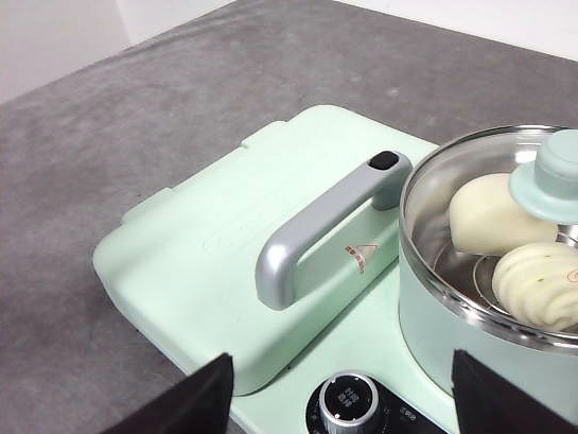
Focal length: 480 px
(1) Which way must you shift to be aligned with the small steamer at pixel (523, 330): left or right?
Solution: Right
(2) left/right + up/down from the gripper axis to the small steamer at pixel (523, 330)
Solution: Right by 7.9 cm, then down by 3.5 cm
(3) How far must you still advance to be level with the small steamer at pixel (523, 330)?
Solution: 7.8 cm
